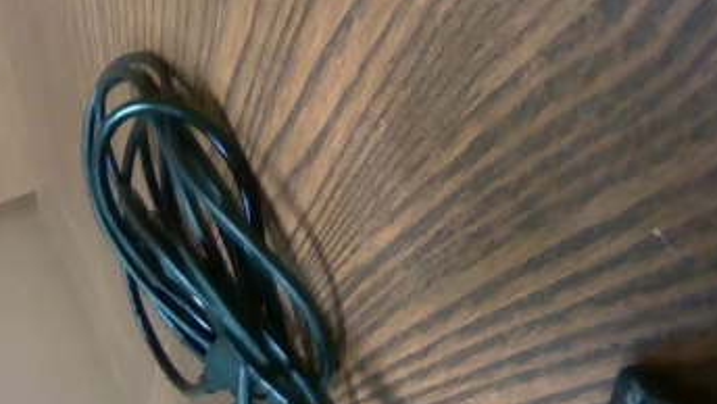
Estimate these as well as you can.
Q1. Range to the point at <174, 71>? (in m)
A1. 0.214 meters.

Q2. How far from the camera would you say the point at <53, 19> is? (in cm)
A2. 33.6 centimeters.

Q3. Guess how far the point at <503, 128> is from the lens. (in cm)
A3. 10.4 centimeters.

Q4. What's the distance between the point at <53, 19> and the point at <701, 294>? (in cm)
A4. 33.7 centimeters.

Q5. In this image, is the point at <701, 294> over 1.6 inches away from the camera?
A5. Yes.

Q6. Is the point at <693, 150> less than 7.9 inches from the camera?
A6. Yes.

